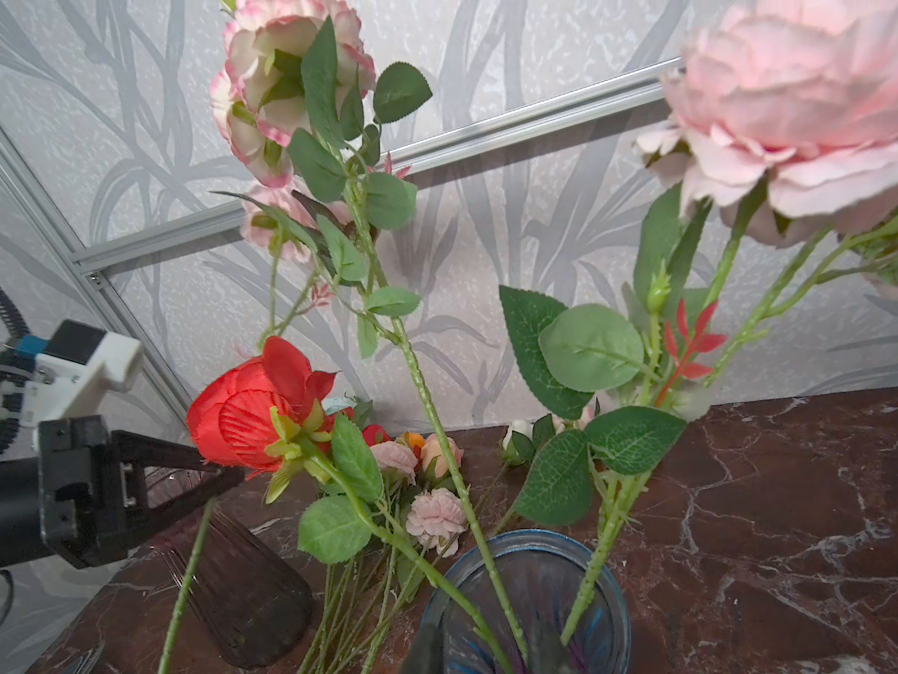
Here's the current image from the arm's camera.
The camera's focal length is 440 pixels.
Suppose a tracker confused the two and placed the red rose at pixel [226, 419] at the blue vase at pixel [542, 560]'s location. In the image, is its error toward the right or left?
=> Right.
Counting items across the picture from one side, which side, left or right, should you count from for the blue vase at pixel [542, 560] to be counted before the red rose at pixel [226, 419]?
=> Right.
